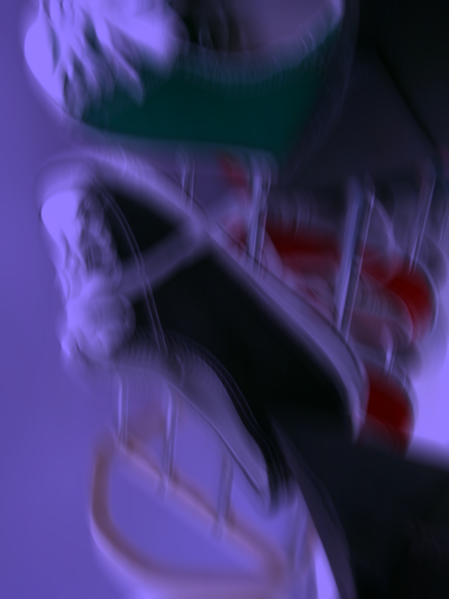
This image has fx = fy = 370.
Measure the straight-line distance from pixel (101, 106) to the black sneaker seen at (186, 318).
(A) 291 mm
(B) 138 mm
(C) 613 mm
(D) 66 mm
B

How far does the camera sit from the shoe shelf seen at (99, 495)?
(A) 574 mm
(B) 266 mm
B

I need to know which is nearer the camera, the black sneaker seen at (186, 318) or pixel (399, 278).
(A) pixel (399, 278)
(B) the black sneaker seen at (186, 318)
B

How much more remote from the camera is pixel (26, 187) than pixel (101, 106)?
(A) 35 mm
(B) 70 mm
B

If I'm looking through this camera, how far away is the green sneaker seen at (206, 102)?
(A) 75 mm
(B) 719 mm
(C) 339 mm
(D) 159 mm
D

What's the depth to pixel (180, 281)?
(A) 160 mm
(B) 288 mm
A

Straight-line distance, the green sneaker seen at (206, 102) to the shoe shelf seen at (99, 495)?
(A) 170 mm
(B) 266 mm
B

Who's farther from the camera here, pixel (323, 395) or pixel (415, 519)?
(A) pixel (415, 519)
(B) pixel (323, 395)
B

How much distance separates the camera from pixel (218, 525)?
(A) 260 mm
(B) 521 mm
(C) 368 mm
A

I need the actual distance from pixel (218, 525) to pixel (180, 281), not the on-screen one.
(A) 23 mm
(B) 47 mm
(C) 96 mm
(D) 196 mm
D

